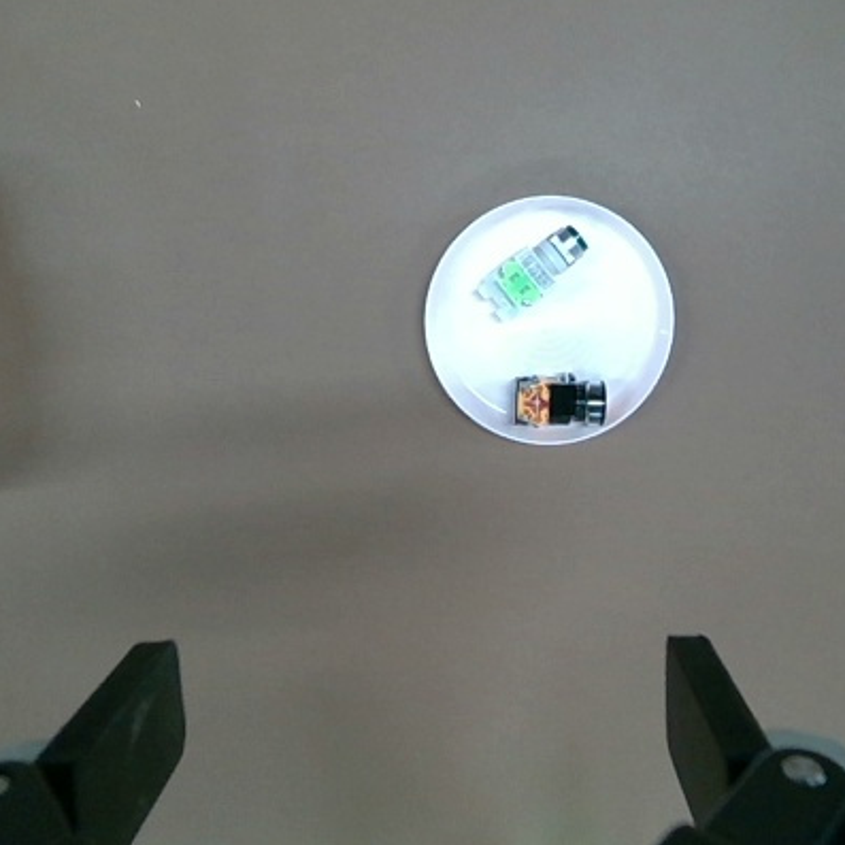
Is the orange switch at (554, 401) to your left, gripper-wise?
no
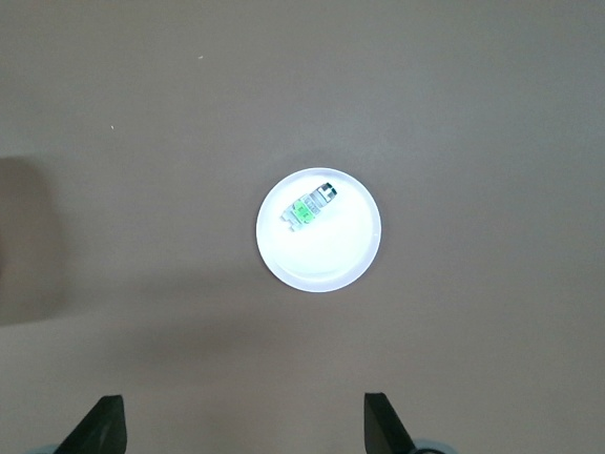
Is the green switch at (307, 207) to your left, gripper-wise?
no
